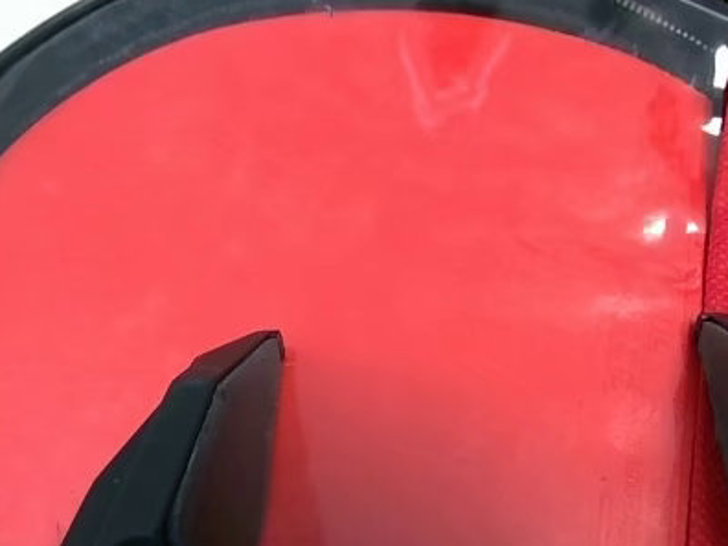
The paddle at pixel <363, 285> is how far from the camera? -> about 5.5 inches
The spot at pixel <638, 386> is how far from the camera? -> about 4.7 inches
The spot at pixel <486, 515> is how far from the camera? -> about 4.4 inches
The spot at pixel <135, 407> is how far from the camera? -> about 5.2 inches
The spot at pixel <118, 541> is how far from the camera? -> about 2.9 inches
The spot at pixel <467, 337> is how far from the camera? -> about 5.1 inches
